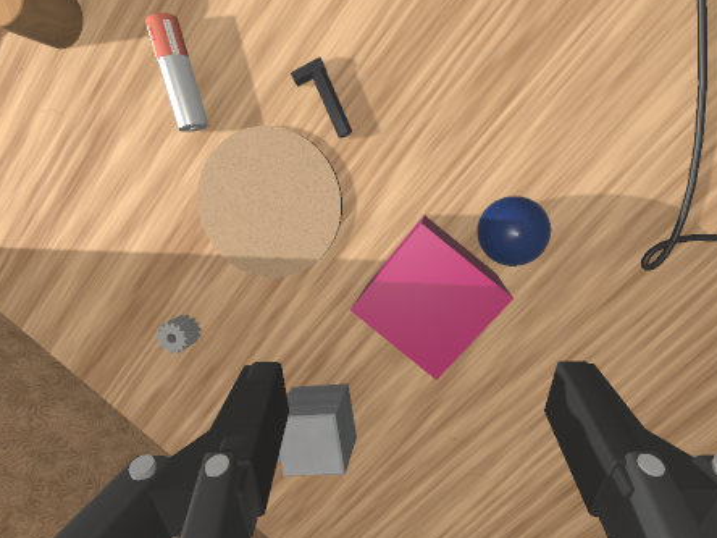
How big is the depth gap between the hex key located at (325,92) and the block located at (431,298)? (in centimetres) 3.8 cm.
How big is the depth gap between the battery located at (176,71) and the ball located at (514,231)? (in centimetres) 3.9 cm.
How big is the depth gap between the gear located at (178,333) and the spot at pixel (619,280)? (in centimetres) 4.3 cm.
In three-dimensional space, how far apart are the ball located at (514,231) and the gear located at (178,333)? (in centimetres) 22.6 cm.
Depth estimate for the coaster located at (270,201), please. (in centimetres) 26.5 cm.
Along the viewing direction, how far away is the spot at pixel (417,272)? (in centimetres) 20.1 cm.
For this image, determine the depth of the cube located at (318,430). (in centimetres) 25.0 cm.
